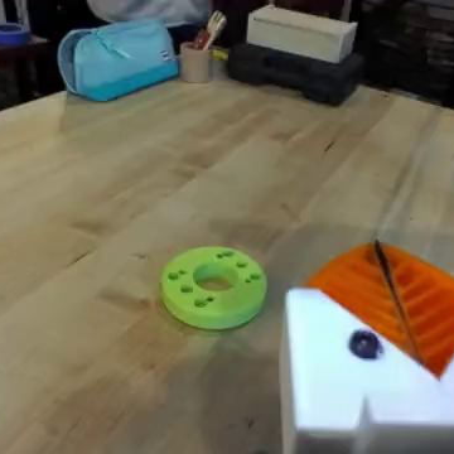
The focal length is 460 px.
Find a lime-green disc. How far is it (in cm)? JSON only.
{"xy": [213, 309], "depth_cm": 37.1}
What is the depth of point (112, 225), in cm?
47.7
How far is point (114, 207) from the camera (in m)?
0.50
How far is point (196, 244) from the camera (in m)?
0.47
